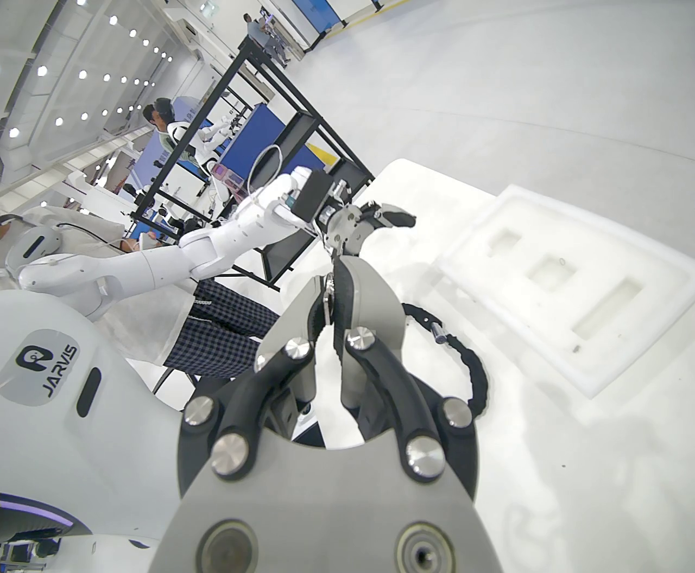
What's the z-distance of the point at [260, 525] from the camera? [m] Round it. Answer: 0.05 metres.
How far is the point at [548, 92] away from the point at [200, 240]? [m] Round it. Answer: 1.77 metres.
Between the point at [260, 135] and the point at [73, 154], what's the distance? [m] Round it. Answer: 5.57 metres.
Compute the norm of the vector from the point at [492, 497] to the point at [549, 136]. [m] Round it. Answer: 1.48 metres.
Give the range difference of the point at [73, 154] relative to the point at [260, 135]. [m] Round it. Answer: 2.71 metres.
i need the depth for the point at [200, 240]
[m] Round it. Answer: 0.57 metres.
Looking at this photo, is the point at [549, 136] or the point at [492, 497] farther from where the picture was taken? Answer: The point at [549, 136].
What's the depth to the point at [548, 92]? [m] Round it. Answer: 1.23 metres.
